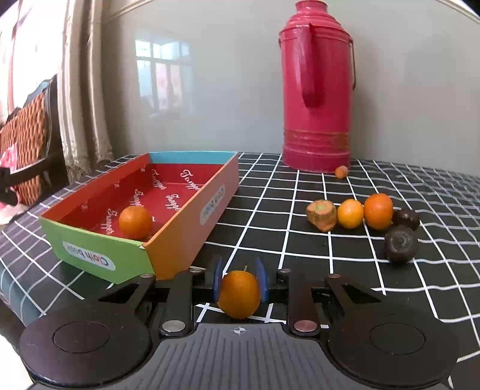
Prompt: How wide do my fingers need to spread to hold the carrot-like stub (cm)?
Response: 3.4

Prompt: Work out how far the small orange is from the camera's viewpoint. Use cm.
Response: 11.1

